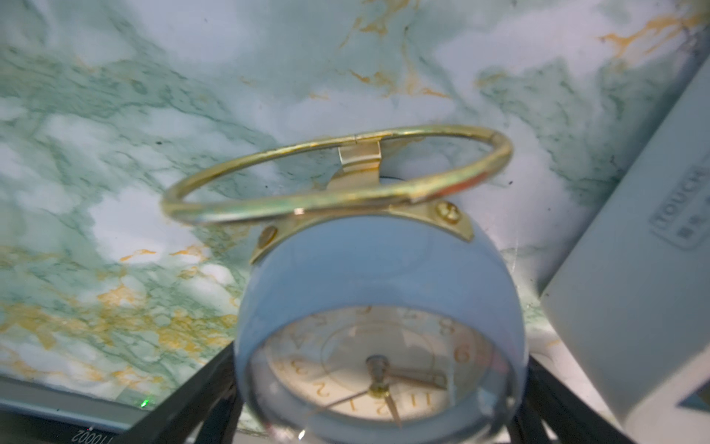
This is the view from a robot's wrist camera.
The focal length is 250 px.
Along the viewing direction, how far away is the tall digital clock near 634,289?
Depth: 7.6 cm.

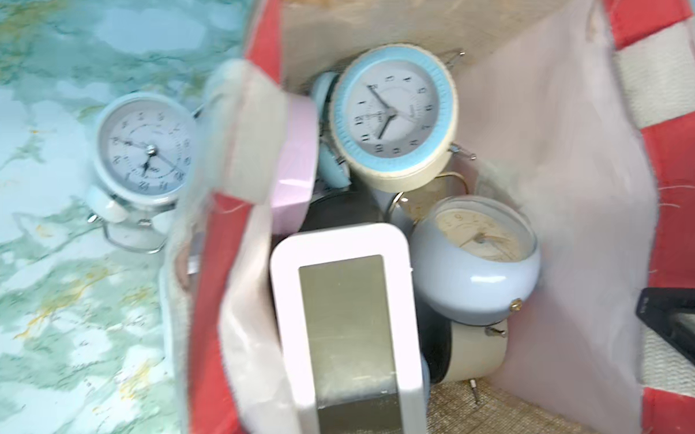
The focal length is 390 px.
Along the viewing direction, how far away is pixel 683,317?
Depth: 19.0 cm.

